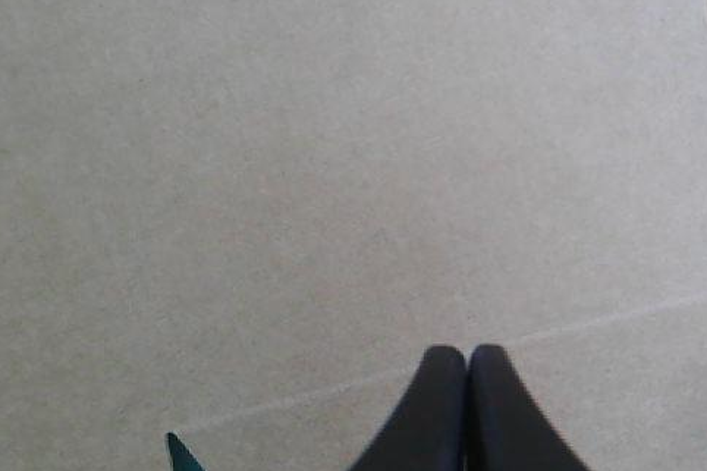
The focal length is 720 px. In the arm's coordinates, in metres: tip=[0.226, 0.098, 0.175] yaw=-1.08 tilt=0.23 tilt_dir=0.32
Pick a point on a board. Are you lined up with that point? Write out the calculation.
Board: at (354, 110)
Where the gripper would land: (446, 272)
Error right in the image ≈ -0.027 m
Error up in the image ≈ 0.047 m
Image right, in the arm's axes = (cos(yaw), sin(yaw)) = (cos(-1.08), sin(-1.08)) = (0.471, -0.882)
Image up, in the arm's axes = (-sin(yaw), cos(yaw)) = (0.882, 0.471)
Move = error right × image right + error up × image up = -0.027 × (0.471, -0.882) + 0.047 × (0.882, 0.471) = (0.029, 0.046) m
Target = tip + move = (0.226, 0.098) + (0.029, 0.046) = (0.255, 0.144) m
Length of the move = √(0.029² + 0.046²) = 0.054 m
Lined up (within 0.02 m)? 0.054 ≥ 0.02, so no
